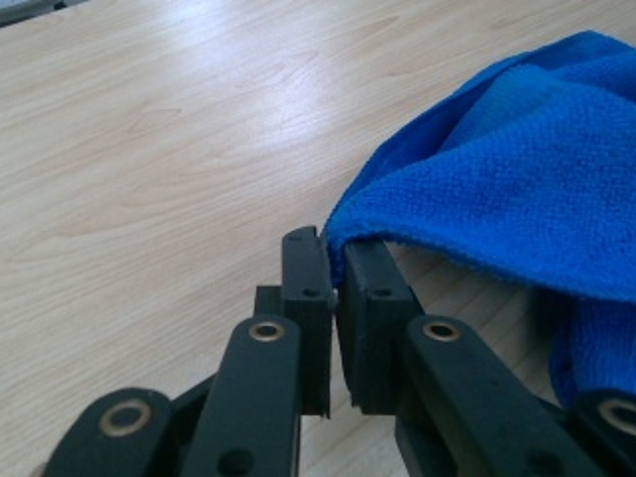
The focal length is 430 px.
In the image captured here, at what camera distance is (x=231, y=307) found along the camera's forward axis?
0.540 ft

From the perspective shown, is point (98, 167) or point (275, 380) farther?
point (98, 167)

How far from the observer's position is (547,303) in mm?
168

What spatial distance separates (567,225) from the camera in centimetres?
10.2

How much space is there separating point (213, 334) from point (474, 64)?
224 mm

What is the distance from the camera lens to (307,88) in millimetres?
255

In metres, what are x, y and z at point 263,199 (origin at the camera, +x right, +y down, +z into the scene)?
(-0.026, -0.018, 0.199)

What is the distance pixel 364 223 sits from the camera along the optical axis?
0.349 feet

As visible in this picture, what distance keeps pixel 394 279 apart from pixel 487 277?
103 millimetres

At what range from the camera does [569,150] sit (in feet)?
0.343

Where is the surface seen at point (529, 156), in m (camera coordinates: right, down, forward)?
(0.049, -0.019, 0.105)

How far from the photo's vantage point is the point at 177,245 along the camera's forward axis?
183 mm

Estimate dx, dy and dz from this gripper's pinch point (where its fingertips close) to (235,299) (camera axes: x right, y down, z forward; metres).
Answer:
(-0.033, 0.016, 0.053)

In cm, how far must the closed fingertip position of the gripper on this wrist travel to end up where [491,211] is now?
4.3

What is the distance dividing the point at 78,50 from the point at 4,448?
261 mm

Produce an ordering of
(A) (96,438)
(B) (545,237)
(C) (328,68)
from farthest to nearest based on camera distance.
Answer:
(C) (328,68) → (B) (545,237) → (A) (96,438)

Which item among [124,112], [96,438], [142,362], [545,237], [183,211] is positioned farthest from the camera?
[124,112]

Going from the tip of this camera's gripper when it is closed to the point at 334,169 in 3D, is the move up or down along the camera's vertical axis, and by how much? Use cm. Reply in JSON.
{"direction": "up", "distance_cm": 4.1}

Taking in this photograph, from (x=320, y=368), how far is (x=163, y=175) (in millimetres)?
161

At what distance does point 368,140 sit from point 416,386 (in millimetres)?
174

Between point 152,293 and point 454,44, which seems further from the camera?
point 454,44

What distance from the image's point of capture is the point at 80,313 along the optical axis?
16.2cm

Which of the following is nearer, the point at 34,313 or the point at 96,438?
the point at 96,438

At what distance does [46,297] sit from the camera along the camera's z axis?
0.545ft

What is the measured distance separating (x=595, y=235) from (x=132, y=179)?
190 mm

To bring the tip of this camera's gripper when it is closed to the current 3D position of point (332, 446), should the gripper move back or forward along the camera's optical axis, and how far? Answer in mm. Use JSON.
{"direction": "forward", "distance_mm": 21}

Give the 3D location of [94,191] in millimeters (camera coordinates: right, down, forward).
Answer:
(-110, -23, 203)
